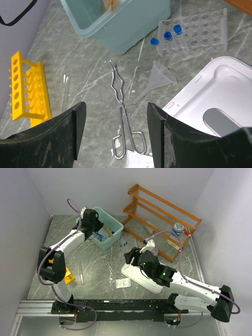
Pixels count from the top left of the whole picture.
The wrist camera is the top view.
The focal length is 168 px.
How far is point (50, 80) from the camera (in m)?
0.553
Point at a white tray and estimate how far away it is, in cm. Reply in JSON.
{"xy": [234, 91], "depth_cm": 28.4}
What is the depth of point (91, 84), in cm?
46.1
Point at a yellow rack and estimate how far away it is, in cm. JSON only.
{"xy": [29, 87], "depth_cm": 57.1}
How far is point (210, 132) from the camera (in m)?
0.281
